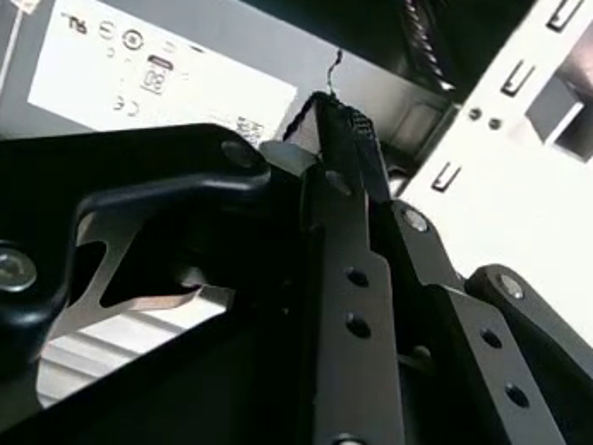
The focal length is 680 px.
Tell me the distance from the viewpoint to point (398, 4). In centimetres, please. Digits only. 28.9
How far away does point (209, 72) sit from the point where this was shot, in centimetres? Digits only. 21.2
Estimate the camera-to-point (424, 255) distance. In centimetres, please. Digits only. 11.5
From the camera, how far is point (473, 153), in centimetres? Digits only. 21.0
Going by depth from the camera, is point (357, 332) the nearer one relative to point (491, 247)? yes
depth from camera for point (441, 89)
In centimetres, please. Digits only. 21.8
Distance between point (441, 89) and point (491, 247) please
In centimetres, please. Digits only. 25.0
